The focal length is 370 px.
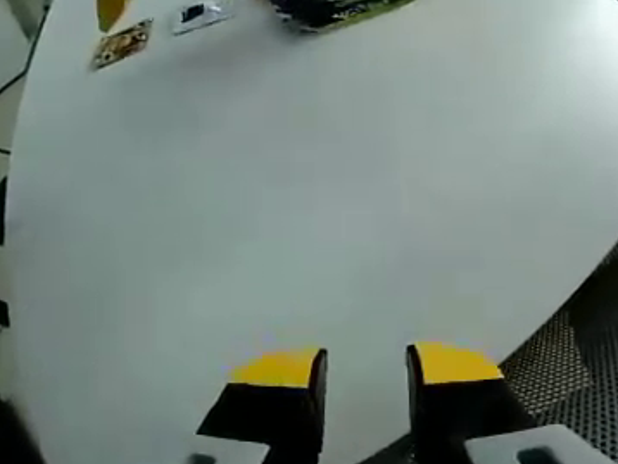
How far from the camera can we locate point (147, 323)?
169mm

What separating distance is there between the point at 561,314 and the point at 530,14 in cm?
27.2

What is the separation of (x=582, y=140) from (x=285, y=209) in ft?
0.624

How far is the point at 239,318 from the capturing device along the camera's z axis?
16.6cm

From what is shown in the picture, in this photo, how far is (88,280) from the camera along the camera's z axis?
184 mm

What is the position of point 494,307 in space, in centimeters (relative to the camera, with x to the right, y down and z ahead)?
(8.3, 3.7, 15.0)

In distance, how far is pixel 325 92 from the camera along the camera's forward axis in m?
0.222

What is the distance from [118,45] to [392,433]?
384 mm

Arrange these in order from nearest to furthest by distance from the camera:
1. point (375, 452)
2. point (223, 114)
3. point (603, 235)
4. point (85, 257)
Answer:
point (375, 452)
point (603, 235)
point (85, 257)
point (223, 114)

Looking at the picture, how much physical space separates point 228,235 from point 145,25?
10.77 inches

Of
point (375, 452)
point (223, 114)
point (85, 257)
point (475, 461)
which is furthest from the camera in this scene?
point (223, 114)

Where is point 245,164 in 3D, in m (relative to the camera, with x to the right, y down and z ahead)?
(-0.036, -0.037, 0.204)

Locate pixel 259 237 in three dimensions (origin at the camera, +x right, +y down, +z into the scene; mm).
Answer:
(-25, 3, 182)

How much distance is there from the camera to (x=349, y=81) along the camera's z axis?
22.3 centimetres

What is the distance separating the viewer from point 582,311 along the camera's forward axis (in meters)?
0.142

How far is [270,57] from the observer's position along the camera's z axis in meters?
0.246

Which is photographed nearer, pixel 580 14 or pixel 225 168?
pixel 225 168

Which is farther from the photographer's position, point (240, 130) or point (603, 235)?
point (240, 130)

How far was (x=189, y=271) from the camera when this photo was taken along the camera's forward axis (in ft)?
0.588

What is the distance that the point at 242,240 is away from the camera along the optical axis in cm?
18.3

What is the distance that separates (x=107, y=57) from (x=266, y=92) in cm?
19.6

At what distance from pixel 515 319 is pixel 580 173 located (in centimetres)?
10.3
